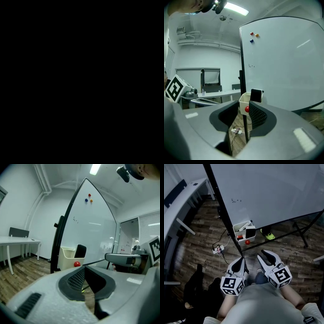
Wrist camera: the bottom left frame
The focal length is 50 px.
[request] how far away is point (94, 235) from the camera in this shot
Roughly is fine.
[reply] 437 millimetres
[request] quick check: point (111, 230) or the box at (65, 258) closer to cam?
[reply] The box at (65, 258)
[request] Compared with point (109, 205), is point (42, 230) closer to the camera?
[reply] Yep
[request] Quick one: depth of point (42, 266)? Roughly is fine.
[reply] 1265 millimetres
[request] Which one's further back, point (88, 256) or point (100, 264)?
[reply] Point (100, 264)
